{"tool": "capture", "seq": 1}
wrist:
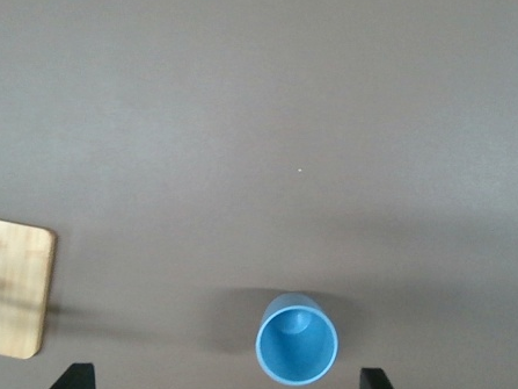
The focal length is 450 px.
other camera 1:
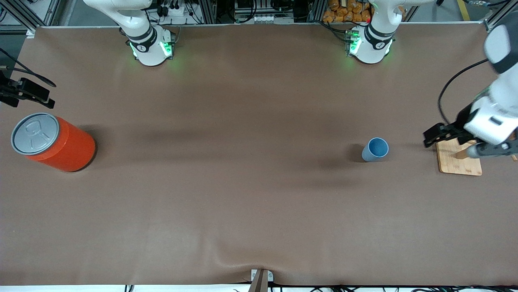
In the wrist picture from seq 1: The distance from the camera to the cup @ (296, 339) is 0.51 m.
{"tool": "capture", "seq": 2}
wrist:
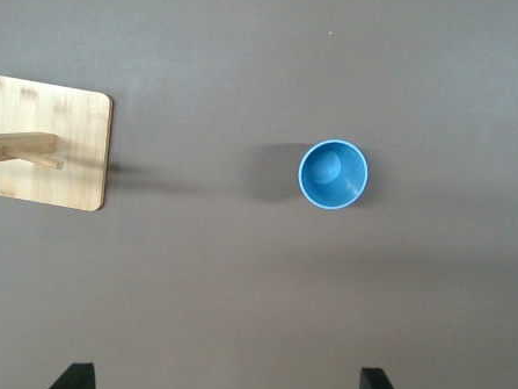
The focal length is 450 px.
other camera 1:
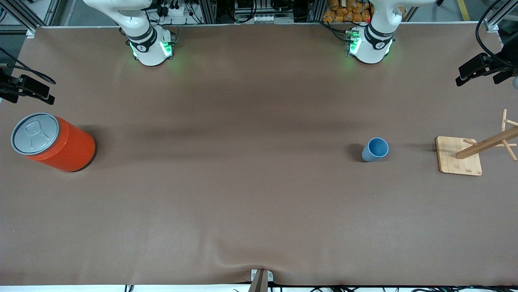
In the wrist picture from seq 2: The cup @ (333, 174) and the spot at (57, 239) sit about 0.40 m from each other.
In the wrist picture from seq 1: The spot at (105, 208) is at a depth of 0.53 m.
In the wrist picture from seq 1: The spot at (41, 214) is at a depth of 0.53 m.
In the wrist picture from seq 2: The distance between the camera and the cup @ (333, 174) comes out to 0.61 m.
